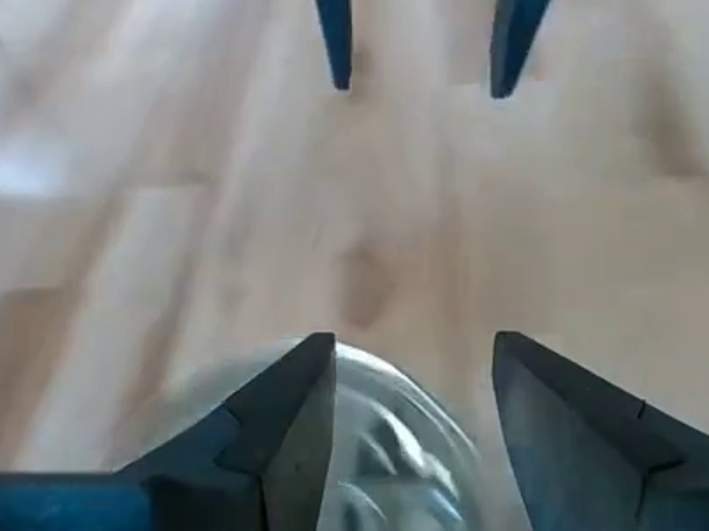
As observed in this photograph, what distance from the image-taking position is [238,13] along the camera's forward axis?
1.057 ft

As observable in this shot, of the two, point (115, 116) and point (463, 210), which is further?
point (115, 116)

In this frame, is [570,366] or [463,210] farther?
[463,210]

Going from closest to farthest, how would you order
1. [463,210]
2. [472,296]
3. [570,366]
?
[570,366]
[472,296]
[463,210]

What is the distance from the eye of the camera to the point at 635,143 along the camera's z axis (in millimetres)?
200

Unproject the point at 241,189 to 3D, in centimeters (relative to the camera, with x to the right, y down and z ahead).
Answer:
(-4.6, -3.1, 23.4)

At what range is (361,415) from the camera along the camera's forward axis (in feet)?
0.526

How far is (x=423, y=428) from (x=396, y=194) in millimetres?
91

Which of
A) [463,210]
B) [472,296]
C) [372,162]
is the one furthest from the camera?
[372,162]

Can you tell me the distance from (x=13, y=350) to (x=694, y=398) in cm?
22.4

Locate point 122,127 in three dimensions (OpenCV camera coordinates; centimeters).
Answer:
(-11.3, -6.8, 28.1)

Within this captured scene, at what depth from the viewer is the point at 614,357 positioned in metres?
0.158

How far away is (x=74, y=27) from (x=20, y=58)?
0.038 meters

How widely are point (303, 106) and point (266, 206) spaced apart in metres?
0.060

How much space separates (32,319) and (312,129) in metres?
0.133

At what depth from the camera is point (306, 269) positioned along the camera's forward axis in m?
0.201

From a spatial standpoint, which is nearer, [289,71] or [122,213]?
[122,213]

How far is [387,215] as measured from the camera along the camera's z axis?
20.7 cm

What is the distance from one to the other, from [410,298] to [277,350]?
0.152 ft

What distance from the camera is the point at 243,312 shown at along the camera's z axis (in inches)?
7.75

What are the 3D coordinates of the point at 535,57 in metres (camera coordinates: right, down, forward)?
(0.078, -0.089, 0.241)

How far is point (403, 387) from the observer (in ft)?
0.544

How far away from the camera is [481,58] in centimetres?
24.8
